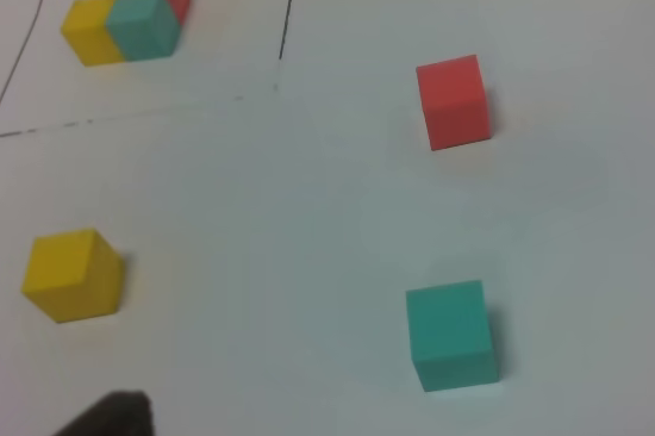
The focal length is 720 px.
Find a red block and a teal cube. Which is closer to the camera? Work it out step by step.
Red block: at (453, 92), depth: about 45.1 cm
Teal cube: at (449, 332), depth: about 35.0 cm
Depths: 35.0 < 45.1
Closer to the camera: teal cube
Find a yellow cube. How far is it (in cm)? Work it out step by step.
Position in the image: (74, 276)
Endpoints: (65, 232), (80, 318)
Apparent span = sqrt((80 - 65)^2 + (318 - 232)^2) = 87 px
Physical span: about 5.2 cm
Distance = focal length * physical span / apparent span = 720 * 5.2 / 87 = 43.0 cm
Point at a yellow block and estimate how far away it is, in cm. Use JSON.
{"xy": [85, 31], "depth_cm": 57.6}
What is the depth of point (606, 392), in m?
0.351
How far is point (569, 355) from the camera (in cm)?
36.7
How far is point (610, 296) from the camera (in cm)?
38.4
